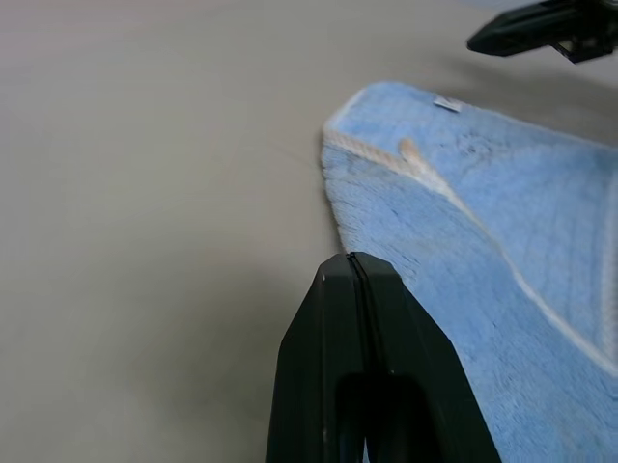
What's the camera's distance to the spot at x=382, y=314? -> 6.6 centimetres.
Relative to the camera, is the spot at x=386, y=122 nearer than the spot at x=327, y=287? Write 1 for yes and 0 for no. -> 0
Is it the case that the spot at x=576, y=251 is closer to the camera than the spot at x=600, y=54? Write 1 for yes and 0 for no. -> 1
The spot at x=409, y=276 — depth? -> 17.1 centimetres.
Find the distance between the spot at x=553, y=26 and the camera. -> 27.1 centimetres.
